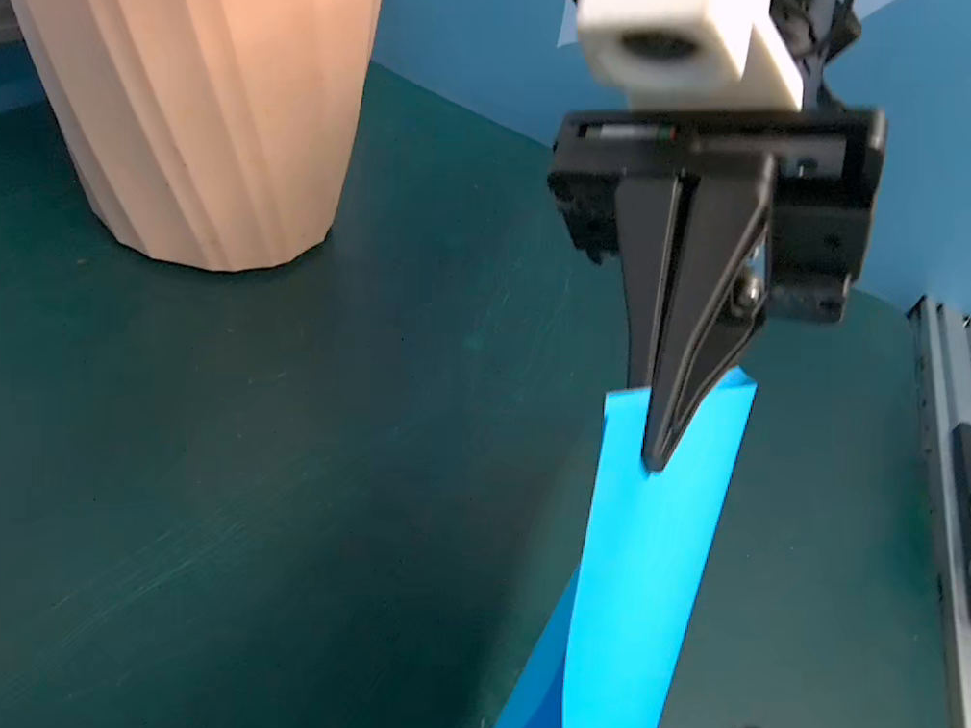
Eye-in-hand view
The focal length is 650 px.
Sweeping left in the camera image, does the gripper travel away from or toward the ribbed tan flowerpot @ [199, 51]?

toward

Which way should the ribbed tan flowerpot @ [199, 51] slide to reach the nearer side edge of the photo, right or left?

left

